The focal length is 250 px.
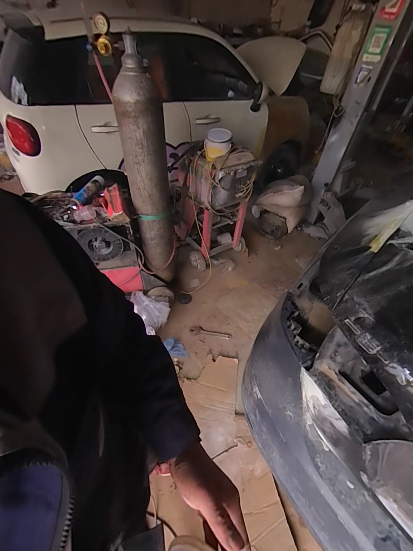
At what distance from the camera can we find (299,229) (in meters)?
2.63

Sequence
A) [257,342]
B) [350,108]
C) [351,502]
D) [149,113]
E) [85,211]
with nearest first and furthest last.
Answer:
[351,502] → [257,342] → [149,113] → [85,211] → [350,108]

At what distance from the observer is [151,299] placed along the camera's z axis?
5.779 feet

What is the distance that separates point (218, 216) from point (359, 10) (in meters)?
1.54

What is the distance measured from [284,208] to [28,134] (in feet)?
6.97

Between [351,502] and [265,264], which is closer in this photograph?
[351,502]

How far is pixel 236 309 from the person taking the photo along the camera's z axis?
1.93 m

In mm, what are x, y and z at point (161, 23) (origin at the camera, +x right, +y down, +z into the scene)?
(-350, -1947, 1960)

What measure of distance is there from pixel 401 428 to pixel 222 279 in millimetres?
1643

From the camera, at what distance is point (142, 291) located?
1786 mm

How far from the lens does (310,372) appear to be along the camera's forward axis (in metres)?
0.63

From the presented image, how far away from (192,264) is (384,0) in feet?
7.05

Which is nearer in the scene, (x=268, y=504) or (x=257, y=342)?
(x=257, y=342)

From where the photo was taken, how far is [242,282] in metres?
2.12

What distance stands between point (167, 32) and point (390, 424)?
2765 millimetres

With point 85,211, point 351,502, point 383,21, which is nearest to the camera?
point 351,502

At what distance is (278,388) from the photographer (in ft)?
2.39

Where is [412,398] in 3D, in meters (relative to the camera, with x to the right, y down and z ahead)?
(0.351, 0.210, 0.433)

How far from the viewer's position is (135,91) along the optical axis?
1068 mm

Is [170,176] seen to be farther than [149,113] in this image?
Yes

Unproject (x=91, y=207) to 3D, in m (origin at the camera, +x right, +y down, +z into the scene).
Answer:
(-0.634, -0.377, 1.397)

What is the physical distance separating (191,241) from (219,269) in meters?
0.38

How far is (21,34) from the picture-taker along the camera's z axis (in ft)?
6.12
